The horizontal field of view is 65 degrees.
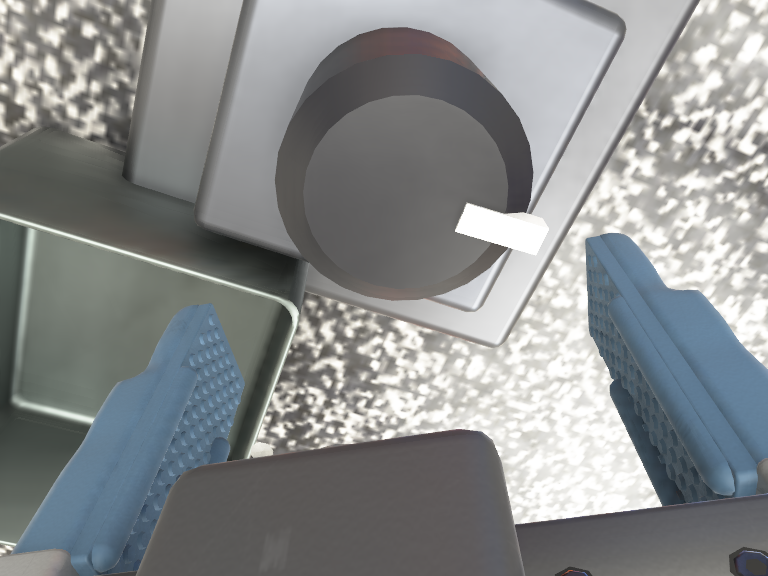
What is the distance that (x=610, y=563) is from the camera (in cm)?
6.4

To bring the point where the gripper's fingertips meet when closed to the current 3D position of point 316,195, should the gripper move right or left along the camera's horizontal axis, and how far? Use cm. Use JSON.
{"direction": "left", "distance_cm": 2.2}

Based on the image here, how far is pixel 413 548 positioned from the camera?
0.045 m

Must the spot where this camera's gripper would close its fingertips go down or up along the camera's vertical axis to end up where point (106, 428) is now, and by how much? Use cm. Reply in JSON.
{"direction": "down", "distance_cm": 2.0}

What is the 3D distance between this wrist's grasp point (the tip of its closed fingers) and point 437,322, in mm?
143

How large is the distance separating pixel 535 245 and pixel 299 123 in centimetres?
6.8

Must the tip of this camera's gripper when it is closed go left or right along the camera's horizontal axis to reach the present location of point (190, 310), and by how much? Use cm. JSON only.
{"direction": "left", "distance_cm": 5.4}

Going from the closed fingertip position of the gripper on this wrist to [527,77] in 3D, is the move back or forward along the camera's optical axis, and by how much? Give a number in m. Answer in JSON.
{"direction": "forward", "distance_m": 0.040}

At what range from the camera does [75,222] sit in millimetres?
218

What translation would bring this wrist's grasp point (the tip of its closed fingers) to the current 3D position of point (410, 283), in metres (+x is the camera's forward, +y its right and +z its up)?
(0.006, 0.002, 0.009)

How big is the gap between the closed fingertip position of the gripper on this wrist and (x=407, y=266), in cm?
1.4

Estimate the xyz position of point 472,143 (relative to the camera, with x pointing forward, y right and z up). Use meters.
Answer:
(0.146, 0.021, 0.035)

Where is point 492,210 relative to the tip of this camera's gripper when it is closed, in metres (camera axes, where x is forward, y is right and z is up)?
(-0.004, 0.023, 0.027)

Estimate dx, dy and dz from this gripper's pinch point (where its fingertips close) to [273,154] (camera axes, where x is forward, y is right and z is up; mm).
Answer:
(51, -43, 54)

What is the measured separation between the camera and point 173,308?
12.91 inches

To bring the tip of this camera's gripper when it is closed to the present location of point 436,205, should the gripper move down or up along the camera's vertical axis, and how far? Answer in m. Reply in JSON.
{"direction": "up", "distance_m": 0.028}

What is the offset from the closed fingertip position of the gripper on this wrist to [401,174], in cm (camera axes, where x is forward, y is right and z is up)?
(-0.9, 0.0, 3.5)

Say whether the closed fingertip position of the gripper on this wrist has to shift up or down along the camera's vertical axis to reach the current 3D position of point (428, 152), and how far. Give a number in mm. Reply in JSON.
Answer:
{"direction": "up", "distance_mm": 40}

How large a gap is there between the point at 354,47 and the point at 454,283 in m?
0.072

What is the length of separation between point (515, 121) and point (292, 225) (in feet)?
0.207
